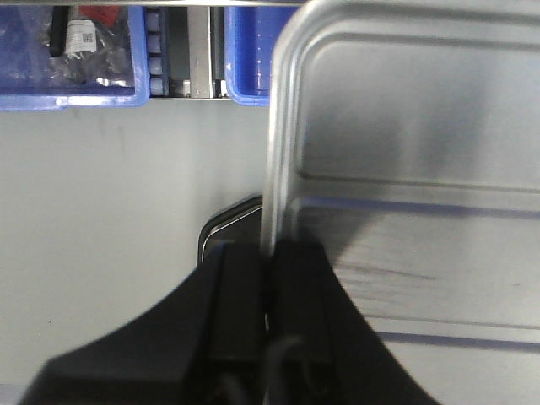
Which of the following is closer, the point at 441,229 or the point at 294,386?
the point at 294,386

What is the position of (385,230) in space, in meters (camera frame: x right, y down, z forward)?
(0.039, 0.015, 0.131)

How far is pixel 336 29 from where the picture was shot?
0.11 metres

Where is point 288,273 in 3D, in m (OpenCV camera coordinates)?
(0.007, 0.022, 0.100)

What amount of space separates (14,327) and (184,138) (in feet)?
2.01

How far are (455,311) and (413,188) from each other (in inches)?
1.90

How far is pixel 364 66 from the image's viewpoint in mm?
114

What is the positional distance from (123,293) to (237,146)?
0.45 meters

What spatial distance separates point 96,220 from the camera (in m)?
0.97

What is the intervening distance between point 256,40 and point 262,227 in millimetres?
634

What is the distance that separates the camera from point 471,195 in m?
0.13

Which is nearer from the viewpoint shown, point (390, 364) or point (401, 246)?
point (390, 364)

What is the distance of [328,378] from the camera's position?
0.226 ft

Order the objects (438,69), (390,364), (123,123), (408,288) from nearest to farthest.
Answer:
(390,364) < (438,69) < (408,288) < (123,123)

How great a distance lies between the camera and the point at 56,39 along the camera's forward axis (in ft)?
2.12

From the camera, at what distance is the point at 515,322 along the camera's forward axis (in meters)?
0.14

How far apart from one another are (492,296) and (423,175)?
5.1cm

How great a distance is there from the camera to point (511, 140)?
12.2 cm

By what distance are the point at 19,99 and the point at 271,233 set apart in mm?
633

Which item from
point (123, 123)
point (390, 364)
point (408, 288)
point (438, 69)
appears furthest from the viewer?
point (123, 123)

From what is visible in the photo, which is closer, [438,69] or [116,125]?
[438,69]

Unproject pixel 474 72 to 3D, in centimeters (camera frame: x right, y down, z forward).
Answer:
(5.8, -3.0, 11.5)

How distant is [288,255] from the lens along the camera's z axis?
0.354 ft
